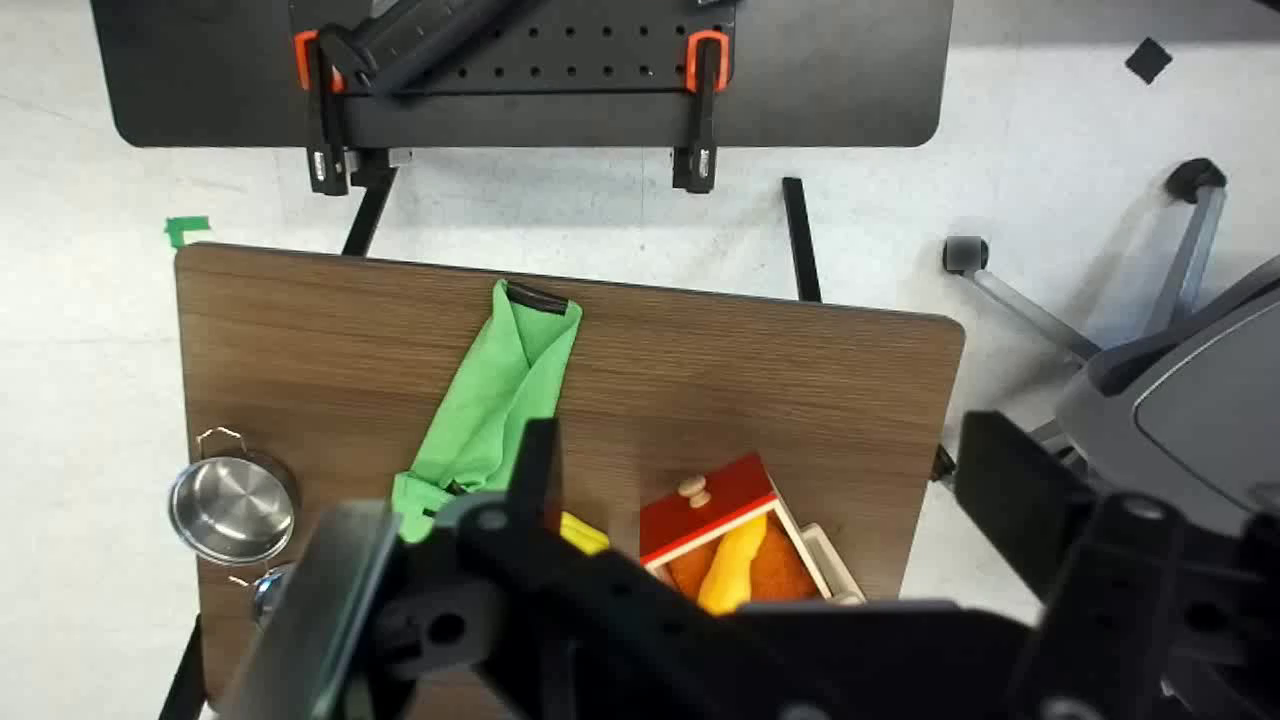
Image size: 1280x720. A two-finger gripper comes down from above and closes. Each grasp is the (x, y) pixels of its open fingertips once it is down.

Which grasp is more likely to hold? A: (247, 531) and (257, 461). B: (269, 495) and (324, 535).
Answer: B

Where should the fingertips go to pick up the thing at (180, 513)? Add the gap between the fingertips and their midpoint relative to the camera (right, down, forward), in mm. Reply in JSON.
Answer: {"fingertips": [[163, 504], [237, 509]], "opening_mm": 62, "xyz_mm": [-368, 122, 614]}

